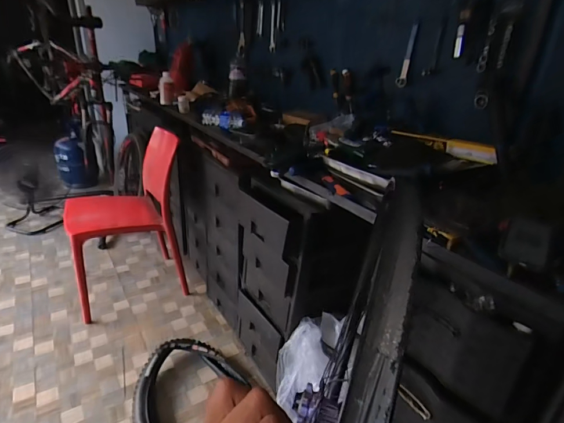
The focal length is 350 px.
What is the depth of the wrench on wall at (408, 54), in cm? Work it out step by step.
Edges: (416, 21), (399, 88)
Real span ≈ 21.2 cm
Span in the image = √((416 - 399)² + (88 - 21)²) = 69 px
Depth = focal length · real span / span in the image = 350 · 21.2 / 69 = 107.5 cm
